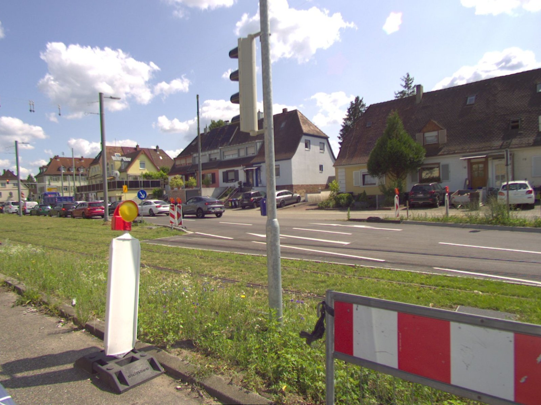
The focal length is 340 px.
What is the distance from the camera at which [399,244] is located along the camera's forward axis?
9.85 m

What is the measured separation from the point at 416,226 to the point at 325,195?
70.8ft

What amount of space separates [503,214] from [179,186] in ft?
110

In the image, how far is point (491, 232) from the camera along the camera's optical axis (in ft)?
40.5

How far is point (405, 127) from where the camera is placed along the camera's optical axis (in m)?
30.2

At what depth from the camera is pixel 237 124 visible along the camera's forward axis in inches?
154

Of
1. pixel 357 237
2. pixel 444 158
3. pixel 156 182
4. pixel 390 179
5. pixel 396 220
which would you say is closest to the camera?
pixel 357 237

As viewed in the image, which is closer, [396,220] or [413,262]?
[413,262]

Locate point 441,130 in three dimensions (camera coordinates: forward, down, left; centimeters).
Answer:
(2728, -541, -1317)

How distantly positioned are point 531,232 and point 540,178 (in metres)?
14.6

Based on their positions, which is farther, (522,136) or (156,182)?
(156,182)

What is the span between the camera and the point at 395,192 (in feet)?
55.0

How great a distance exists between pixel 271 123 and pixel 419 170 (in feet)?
87.5

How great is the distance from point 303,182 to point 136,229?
22.2 metres

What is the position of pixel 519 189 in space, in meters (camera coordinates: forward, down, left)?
(19.43, -0.69, -13.43)

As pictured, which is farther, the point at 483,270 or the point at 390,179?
the point at 390,179

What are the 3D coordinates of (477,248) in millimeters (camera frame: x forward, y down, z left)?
(8930, 1138, -5191)

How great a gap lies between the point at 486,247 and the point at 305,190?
28370 millimetres

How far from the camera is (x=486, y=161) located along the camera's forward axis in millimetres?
25155

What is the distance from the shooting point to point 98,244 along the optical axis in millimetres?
12512

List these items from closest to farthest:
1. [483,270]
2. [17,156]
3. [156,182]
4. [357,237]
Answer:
[483,270]
[357,237]
[17,156]
[156,182]

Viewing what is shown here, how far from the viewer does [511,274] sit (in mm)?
6378

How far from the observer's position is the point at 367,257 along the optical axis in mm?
8589
